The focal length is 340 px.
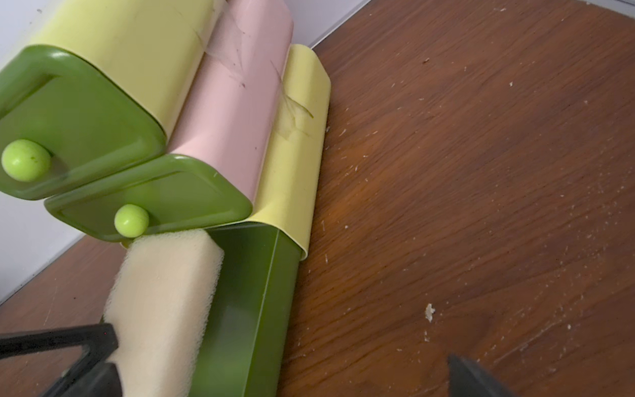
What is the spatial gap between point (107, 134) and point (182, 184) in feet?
0.177

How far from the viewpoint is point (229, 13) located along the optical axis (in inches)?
9.84

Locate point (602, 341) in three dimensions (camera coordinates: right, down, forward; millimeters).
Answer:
(143, 68, 199)

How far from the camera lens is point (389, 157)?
0.322 metres

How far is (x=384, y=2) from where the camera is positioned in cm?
46.4

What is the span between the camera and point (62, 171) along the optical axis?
0.668 feet

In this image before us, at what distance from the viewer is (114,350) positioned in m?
0.214

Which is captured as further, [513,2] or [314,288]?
[513,2]

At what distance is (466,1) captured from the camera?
38.3 cm

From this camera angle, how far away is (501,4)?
14.08 inches

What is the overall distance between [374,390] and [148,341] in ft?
0.495

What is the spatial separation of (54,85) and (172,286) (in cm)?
14.2

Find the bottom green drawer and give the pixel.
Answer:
[244,328]

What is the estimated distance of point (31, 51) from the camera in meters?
0.142

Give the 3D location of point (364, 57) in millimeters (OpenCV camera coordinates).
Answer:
(55, -160, 421)

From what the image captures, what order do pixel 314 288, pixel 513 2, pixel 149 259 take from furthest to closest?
pixel 513 2 → pixel 314 288 → pixel 149 259

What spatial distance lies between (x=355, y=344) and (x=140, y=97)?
0.206 metres

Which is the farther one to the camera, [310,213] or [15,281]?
[15,281]
